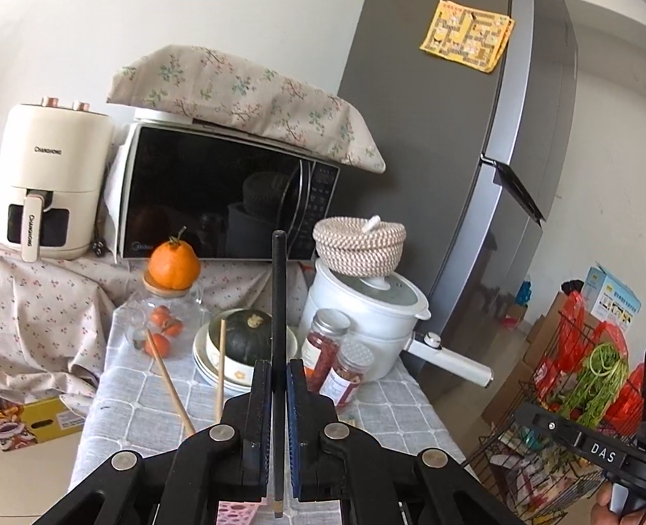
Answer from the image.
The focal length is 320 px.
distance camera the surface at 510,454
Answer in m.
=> roughly 0.573 metres
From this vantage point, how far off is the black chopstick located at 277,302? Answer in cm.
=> roughly 14.6 centimetres
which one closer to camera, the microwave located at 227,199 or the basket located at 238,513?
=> the basket
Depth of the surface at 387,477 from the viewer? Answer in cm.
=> roughly 5.7 centimetres
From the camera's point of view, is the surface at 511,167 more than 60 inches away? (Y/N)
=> N
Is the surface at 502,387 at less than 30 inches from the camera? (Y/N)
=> N
